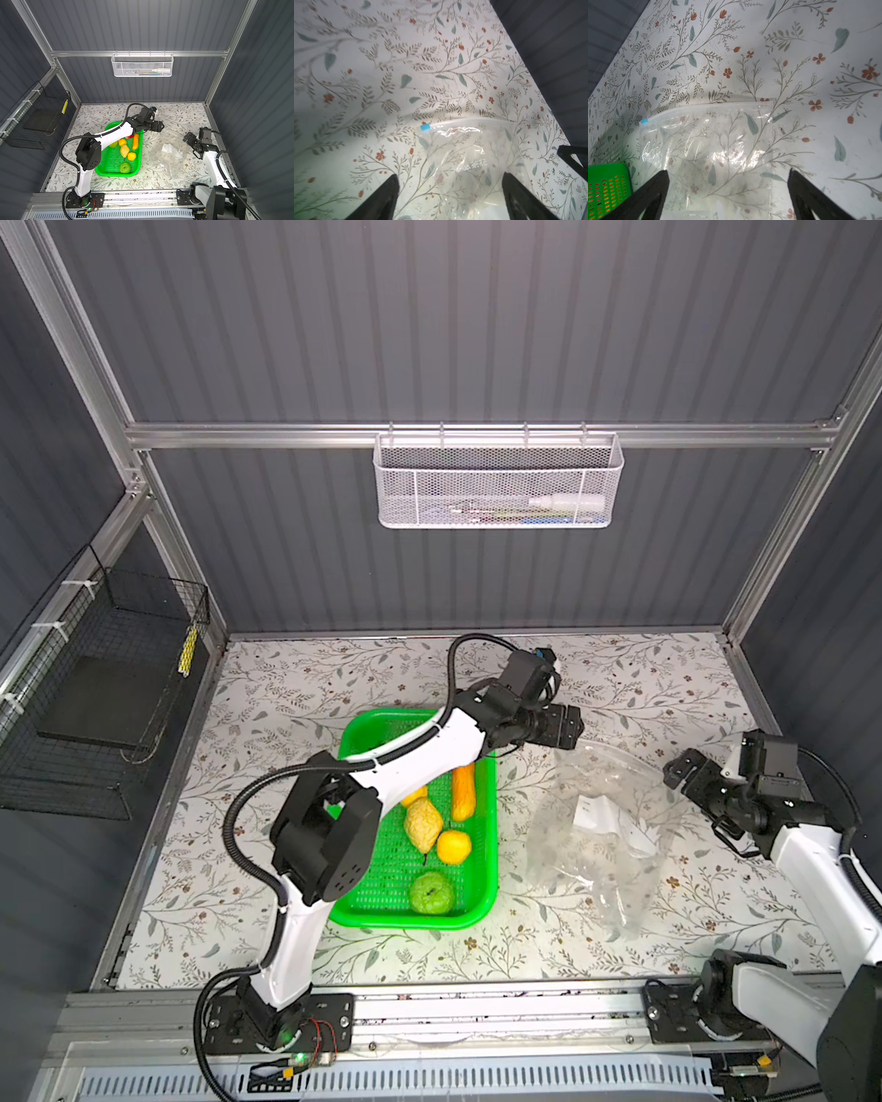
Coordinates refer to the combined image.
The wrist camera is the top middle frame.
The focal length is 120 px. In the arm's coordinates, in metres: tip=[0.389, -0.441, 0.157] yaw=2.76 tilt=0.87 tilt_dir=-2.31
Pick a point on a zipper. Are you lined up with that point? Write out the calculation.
Zipper: at (465, 122)
Where the gripper would land if lowered straight down: (418, 166)
Gap right in the picture: about 0.093 m
Gap up in the picture: about 0.082 m
Picture right, in the arm's axes = (cos(yaw), sin(yaw)) = (cos(2.76), sin(2.76)) = (-0.928, 0.372)
Picture up, in the arm's axes = (-sin(yaw), cos(yaw)) = (-0.372, -0.928)
Move = gap right * picture right + gap up * picture up = 0.093 * (-0.928, 0.372) + 0.082 * (-0.372, -0.928) = (-0.117, -0.042) m
Target = tip + move = (0.389, -0.441) + (-0.117, -0.042) = (0.272, -0.483) m
Length of the move = sqrt((-0.117)^2 + (-0.042)^2) = 0.124 m
Lined up (within 0.02 m)? 0.124 >= 0.02, so no
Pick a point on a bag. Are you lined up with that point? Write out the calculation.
Bag: at (465, 171)
Where the gripper would land if lowered straight down: (418, 166)
Gap right in the picture: about 0.091 m
Gap up in the picture: about -0.011 m
Picture right, in the arm's axes = (cos(yaw), sin(yaw)) = (cos(2.76), sin(2.76)) = (-0.928, 0.372)
Picture up, in the arm's axes = (-sin(yaw), cos(yaw)) = (-0.372, -0.928)
Move = gap right * picture right + gap up * picture up = 0.091 * (-0.928, 0.372) + (-0.011) * (-0.372, -0.928) = (-0.080, 0.044) m
Target = tip + move = (0.389, -0.441) + (-0.080, 0.044) = (0.309, -0.397) m
Length of the move = sqrt((-0.080)^2 + 0.044^2) = 0.091 m
Lined up (within 0.02 m)? 0.091 >= 0.02, so no
